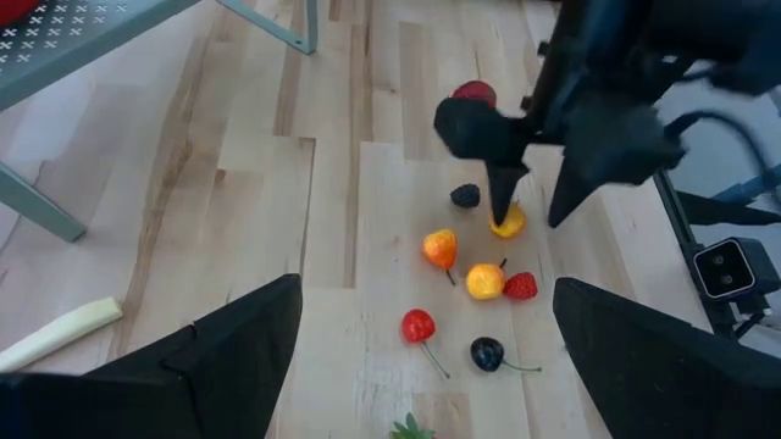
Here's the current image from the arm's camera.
Laterally, the red strawberry located at [521, 284] lies away from the gripper tips by 9.4 cm to the right.
To line the gripper up with the dark berry located at [465, 196], it needs to move 5.4 cm to the right.
